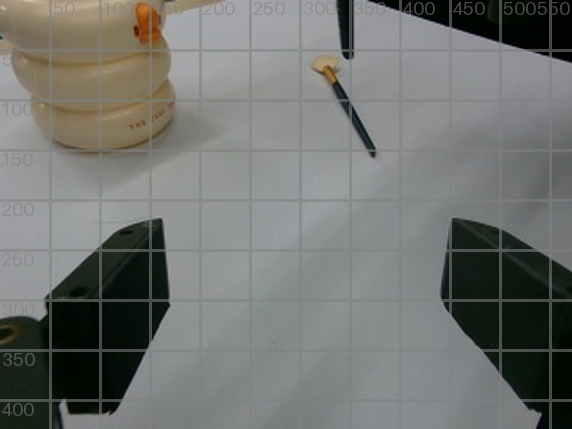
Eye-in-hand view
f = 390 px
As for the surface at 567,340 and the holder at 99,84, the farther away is the holder at 99,84.
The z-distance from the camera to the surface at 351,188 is 274 mm.
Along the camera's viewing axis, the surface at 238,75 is 375 mm out.
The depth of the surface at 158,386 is 166 mm.
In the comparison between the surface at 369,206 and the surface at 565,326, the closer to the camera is the surface at 565,326.
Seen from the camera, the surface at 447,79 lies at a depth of 413 mm.
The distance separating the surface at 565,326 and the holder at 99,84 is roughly 255 mm.
